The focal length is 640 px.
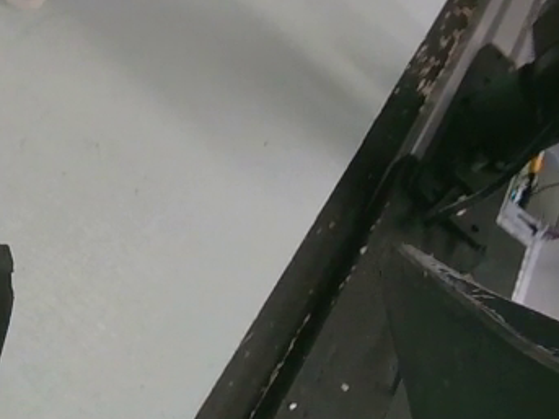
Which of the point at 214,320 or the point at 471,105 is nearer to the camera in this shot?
the point at 214,320

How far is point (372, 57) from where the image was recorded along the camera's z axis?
19.84 inches

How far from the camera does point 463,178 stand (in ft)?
1.569

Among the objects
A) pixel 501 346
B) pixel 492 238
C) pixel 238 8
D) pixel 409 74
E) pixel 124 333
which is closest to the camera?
pixel 501 346

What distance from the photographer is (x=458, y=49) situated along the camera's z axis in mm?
573

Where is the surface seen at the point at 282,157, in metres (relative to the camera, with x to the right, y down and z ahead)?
(0.001, -0.035, 0.421)

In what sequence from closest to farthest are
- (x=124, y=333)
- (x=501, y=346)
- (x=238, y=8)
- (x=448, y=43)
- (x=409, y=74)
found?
(x=501, y=346) < (x=124, y=333) < (x=238, y=8) < (x=409, y=74) < (x=448, y=43)

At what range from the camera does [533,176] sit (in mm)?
548

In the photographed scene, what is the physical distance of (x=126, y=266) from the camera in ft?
1.103

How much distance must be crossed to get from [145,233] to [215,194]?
5.4 centimetres

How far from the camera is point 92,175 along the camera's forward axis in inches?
13.52

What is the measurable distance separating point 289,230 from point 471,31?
30.4 centimetres

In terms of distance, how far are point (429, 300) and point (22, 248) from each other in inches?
9.57

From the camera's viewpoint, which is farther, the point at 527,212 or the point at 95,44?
the point at 527,212

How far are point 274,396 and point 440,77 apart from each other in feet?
1.051

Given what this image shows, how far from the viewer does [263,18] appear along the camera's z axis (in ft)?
1.499

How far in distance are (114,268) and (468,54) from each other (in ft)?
1.251

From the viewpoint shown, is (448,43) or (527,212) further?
(448,43)

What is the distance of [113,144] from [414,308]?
263mm

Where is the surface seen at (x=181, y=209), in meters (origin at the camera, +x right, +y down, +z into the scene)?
(-0.057, 0.000, 0.367)

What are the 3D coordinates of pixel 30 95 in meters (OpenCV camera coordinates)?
(-0.139, -0.064, 0.340)

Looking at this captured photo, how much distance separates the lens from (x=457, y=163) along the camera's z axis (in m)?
0.483

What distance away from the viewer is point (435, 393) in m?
0.122
